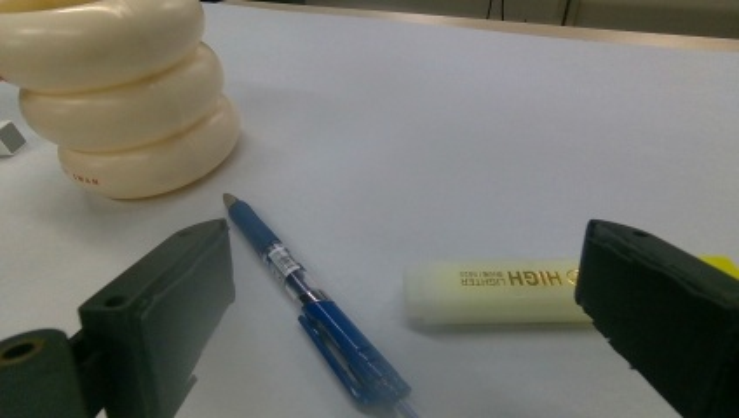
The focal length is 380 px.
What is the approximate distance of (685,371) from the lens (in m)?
0.066

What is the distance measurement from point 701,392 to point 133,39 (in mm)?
218

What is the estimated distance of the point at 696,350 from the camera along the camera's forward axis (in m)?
0.064

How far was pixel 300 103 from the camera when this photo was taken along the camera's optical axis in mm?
290

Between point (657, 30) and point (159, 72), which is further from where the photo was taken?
point (657, 30)

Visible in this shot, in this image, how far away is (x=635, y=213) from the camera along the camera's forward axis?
0.177 meters

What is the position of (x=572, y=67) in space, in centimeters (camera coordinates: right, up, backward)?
(16.1, 11.2, -29.8)

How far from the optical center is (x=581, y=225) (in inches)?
6.85

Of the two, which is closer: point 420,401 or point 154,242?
point 420,401

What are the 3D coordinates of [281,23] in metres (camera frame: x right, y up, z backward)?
(-0.104, 0.220, -0.449)

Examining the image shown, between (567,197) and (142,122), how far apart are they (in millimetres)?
213

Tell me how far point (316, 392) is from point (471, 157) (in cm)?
15.2

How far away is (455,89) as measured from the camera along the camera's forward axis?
0.285 metres

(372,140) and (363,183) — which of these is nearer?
(363,183)

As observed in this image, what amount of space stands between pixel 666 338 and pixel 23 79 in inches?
9.33

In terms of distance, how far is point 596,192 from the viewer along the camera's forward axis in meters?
0.190

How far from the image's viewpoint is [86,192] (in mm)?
226
